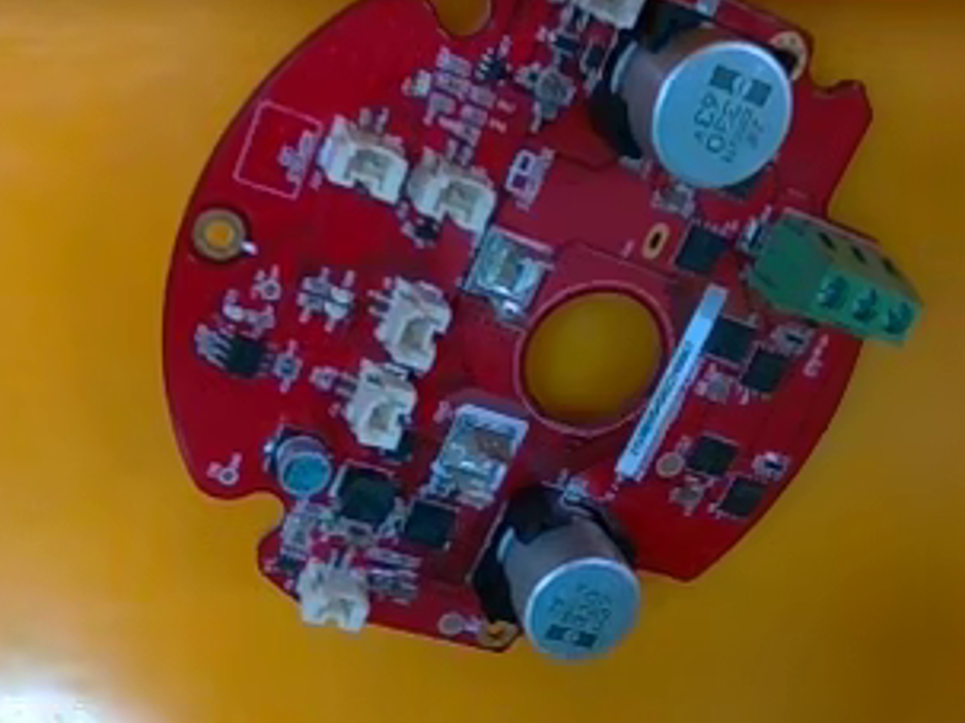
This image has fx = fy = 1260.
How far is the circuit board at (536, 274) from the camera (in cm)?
15.4
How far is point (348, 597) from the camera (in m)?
0.16
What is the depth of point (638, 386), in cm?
16.3
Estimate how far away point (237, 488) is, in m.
0.16
